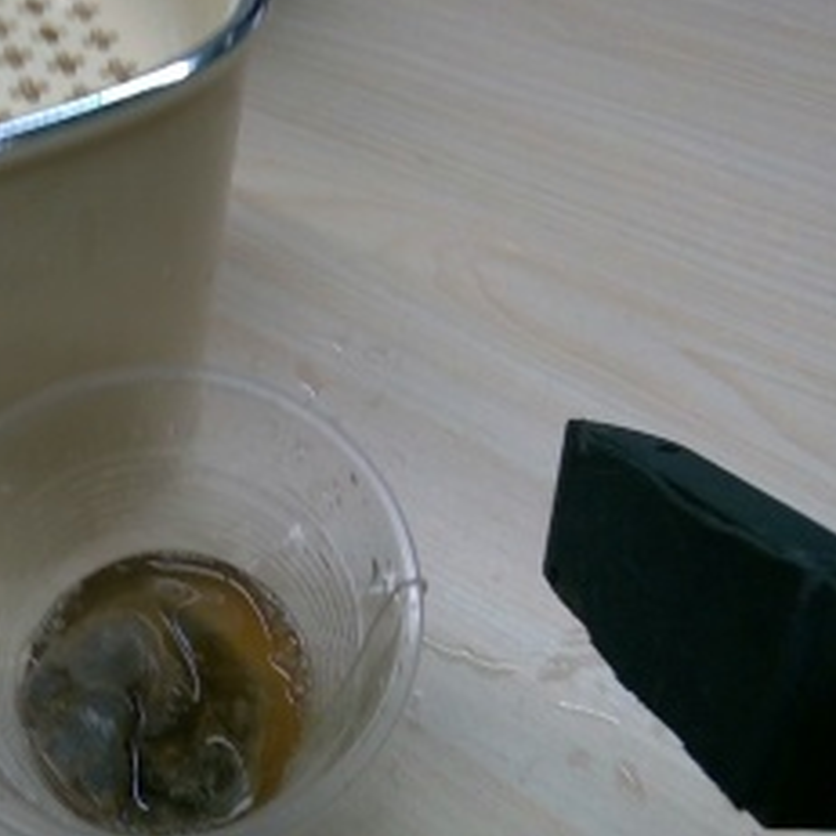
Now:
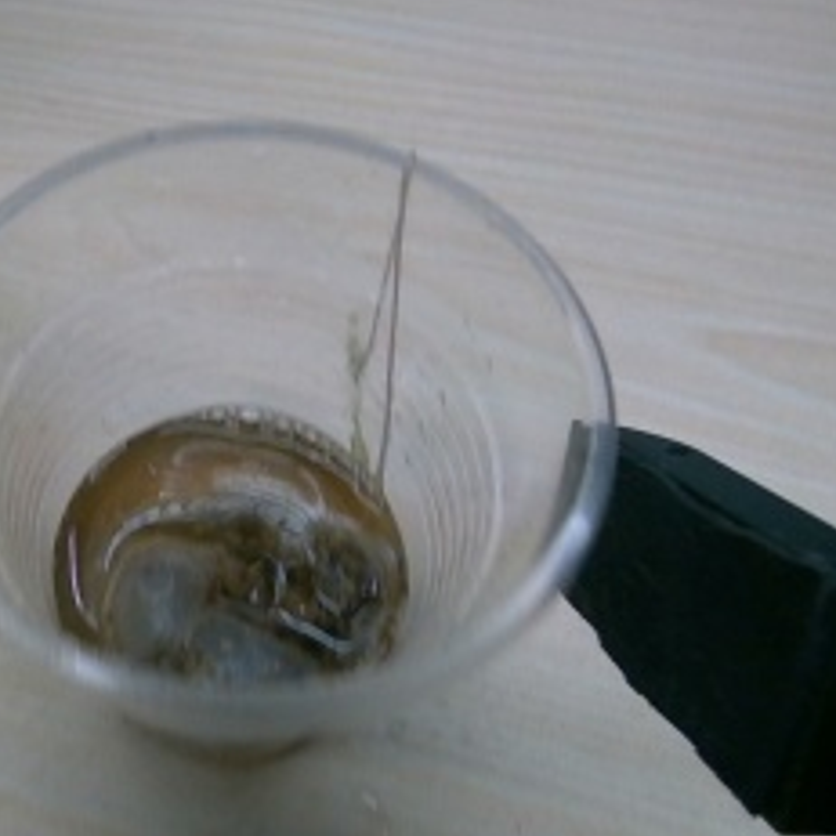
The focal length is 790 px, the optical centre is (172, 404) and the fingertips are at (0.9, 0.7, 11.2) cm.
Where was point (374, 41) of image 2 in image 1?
[721, 166]
